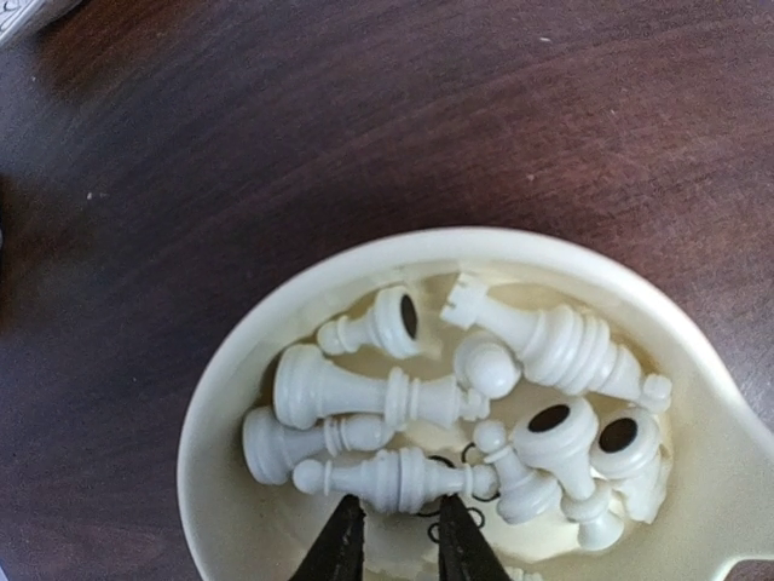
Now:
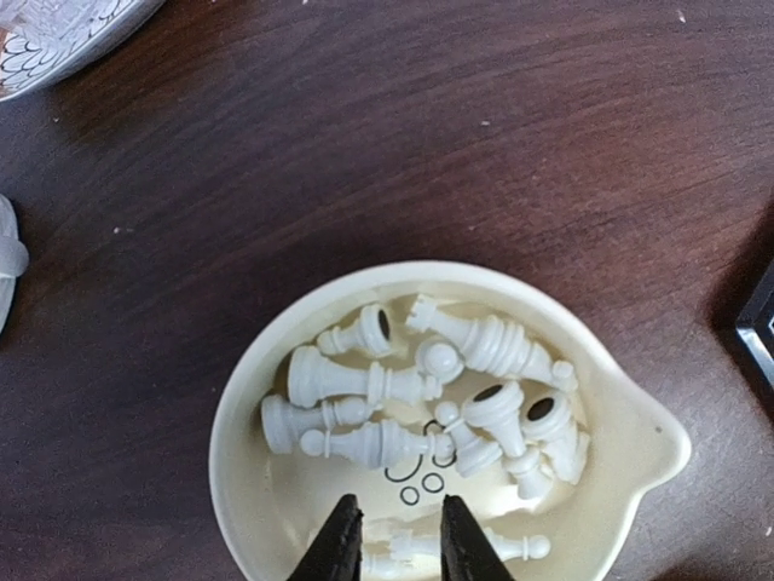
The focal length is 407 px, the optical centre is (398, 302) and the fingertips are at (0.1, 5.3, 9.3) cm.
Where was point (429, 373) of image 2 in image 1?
[472, 386]
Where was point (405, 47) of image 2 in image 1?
out of view
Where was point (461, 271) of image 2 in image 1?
[521, 244]
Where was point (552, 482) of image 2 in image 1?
[622, 523]
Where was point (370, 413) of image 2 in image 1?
[390, 435]
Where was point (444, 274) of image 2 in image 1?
[497, 247]
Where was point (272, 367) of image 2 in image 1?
[257, 371]
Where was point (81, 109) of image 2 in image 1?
[58, 63]
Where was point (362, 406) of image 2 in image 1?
[378, 426]
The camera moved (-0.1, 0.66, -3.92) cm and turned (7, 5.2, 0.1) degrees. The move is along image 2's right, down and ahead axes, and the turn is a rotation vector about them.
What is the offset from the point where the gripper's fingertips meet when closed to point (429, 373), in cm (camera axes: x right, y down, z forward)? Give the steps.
Same point in image 1: (472, 386)
Lens distortion: small
With the camera's turn undone = (472, 386) rotated by (-7, -5.2, -0.1) degrees = (436, 438)
Parallax in y = 438 - 373 = 65 px
Pixels from centre = 438 - 302 = 136 px
Depth = (focal length · move down - pixels from centre · move ahead) / parallax = (407 · 0.66 - 136 · (-3.92)) / 65 = (268.62 - (-533.12)) / 65 = 801.74 / 65 = 12.3 cm
Right of the camera = (x - centre x) · depth / focal length = (429 - 398) · 12.3 / 407 = 0.9 cm
Down from the camera = (y - centre y) · depth / focal length = (373 - 302) · 12.3 / 407 = 2.1 cm
Offset = (right, down, depth) - fingertips = (0.9, 2.1, 12.3) - (0.1, 5.3, 9.3) = (0.8, -3.2, 3.0) cm
Would closing now pinch that exact spot? no
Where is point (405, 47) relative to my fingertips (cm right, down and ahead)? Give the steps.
Same point in image 1: out of view, so can't triangulate
Estimated depth ≈ 15.5 cm
Right of the camera ≈ 0.3 cm
Down from the camera ≈ -11.1 cm
Offset = (right, down, depth) - fingertips = (0.3, -11.1, 15.5) - (0.1, 5.3, 9.3) = (0.2, -16.4, 6.2) cm
Would closing now pinch that exact spot? no
